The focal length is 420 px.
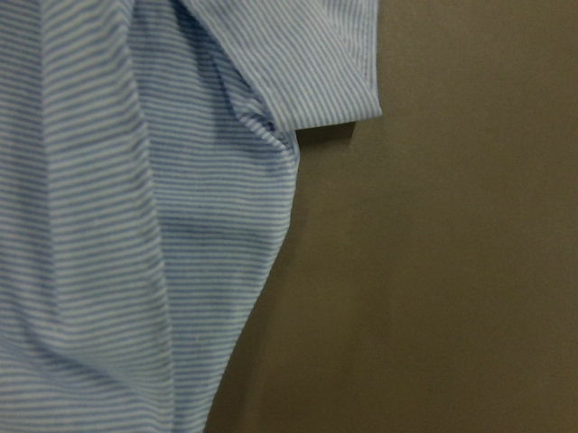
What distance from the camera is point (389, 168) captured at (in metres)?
0.198

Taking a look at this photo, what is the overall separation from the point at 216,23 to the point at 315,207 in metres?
0.086

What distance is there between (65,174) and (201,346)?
8.1cm

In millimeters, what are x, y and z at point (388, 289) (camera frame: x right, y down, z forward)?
(46, 34, 193)

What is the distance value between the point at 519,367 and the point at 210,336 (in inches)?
6.17

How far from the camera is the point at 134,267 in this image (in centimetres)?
14.4

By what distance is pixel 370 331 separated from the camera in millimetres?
189

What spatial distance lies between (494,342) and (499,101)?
0.124 metres

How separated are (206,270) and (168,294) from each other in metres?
0.017

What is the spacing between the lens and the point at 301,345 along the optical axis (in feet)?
0.589

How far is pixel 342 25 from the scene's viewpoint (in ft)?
0.622

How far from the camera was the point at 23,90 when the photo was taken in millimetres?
146

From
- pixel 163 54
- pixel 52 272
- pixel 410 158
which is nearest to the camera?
pixel 52 272

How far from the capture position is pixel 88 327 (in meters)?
0.141

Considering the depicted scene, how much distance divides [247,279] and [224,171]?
1.77 inches

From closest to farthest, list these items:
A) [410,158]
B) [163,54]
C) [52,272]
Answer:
[52,272]
[163,54]
[410,158]

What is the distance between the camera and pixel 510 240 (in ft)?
0.703

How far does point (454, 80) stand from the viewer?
212 millimetres

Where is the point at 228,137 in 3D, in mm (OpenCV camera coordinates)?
(-25, -32, 171)

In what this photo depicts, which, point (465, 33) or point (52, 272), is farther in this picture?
point (465, 33)

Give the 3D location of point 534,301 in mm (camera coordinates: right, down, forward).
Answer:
(126, 45, 216)

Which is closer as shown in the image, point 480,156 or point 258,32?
point 258,32
